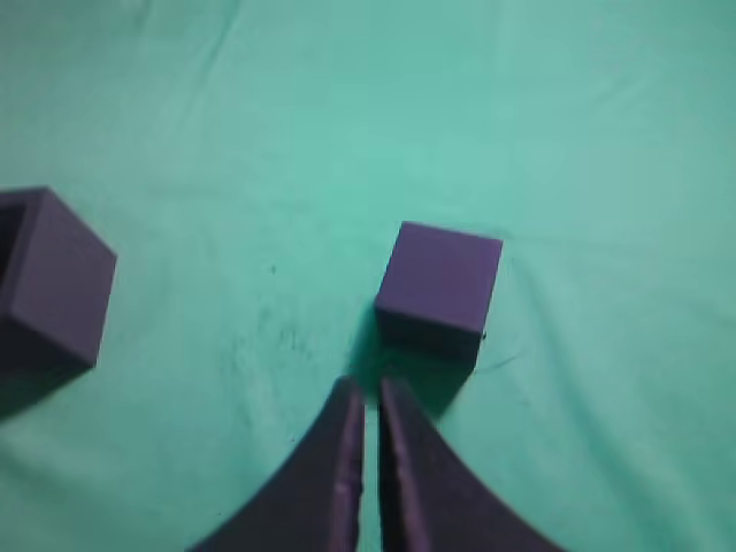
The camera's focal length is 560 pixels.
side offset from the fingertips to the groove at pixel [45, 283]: Left 16 cm.
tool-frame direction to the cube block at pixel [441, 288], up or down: Down.
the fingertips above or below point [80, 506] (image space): Above.
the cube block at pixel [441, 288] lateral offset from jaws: Right 4 cm.
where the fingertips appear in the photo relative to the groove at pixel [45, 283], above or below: Below.
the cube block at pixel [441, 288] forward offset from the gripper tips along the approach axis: 15 cm.
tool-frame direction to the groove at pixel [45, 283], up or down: Down.
